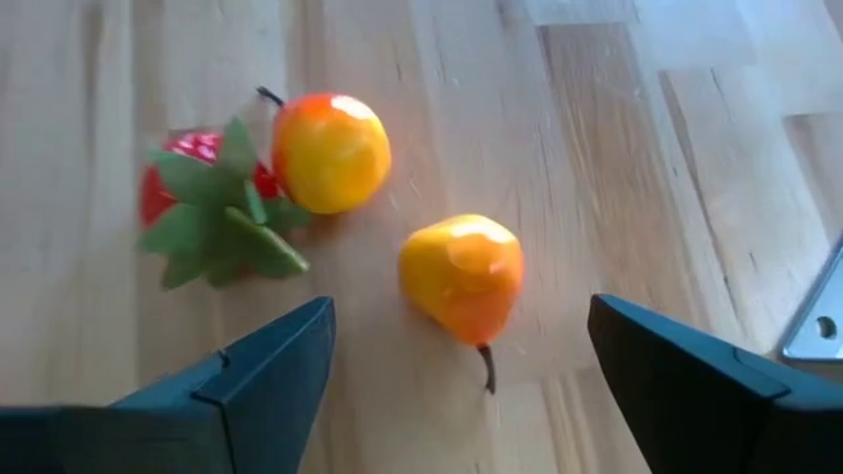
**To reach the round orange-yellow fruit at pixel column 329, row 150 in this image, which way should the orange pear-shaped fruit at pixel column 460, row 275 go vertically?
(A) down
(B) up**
B

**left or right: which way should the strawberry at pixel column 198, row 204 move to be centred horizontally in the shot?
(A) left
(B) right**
B

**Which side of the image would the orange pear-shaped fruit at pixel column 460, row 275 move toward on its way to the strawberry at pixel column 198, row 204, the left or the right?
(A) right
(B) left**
B

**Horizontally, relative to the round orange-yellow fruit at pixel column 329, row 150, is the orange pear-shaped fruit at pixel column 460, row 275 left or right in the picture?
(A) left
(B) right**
B

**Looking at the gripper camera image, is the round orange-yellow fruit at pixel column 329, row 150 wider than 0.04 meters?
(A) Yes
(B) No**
B

